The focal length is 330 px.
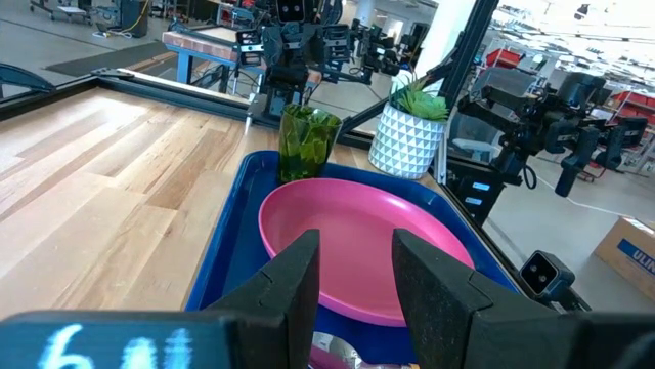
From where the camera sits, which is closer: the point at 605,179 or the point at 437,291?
the point at 437,291

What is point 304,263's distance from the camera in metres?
0.078

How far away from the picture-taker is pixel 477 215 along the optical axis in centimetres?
90.4

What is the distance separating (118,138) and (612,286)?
3.201 metres

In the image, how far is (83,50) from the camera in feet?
11.024

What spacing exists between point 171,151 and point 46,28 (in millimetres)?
4725

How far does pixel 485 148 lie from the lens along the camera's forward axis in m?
2.132

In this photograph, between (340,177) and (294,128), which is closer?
(294,128)

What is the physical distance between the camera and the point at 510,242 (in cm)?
264.0

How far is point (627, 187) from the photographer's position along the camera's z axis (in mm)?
4924

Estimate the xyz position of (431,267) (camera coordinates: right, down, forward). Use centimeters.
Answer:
(2.4, 1.9, 7.7)

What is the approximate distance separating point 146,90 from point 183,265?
530 millimetres

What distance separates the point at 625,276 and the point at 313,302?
3.498 meters

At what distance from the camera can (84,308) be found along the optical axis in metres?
0.253

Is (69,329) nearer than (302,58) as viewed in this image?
Yes

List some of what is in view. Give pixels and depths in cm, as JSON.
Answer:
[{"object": "plate", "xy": [358, 241], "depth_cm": 42.1}]

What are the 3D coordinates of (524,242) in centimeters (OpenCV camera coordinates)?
(159.8, 45.2, 270.3)

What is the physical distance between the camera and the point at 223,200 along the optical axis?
1.434ft
